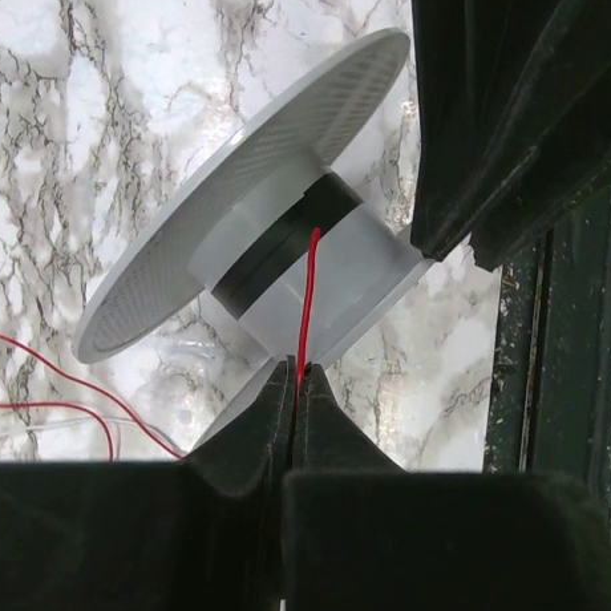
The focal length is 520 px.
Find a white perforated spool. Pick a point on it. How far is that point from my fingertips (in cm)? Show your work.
Where the fingertips would meet: pixel (301, 377), depth: about 14.9 cm
White perforated spool: pixel (150, 266), depth: about 17.6 cm
Forward = object depth - fingertip depth = 17.6 - 14.9 = 2.7 cm
Right of the fingertips: about -5.2 cm
Down from the fingertips: about -3.4 cm
Total distance = sqrt(forward^2 + right^2 + down^2) = sqrt(2.7^2 + (-5.2)^2 + (-3.4)^2) = 6.8 cm
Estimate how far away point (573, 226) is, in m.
0.374
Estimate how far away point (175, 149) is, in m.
0.340
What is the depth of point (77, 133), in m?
0.333
